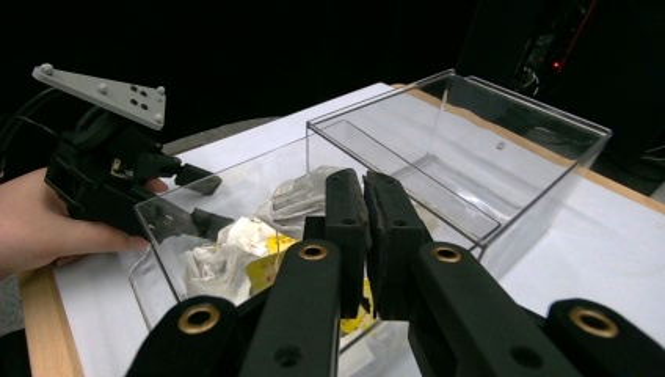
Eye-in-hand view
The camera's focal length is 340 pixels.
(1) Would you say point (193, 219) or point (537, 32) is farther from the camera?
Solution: point (537, 32)
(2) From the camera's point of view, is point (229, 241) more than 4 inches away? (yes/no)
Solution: yes
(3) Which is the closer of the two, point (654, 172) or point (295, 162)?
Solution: point (295, 162)
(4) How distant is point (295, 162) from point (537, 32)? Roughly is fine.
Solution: 66 inches
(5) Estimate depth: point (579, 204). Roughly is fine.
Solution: 14 inches
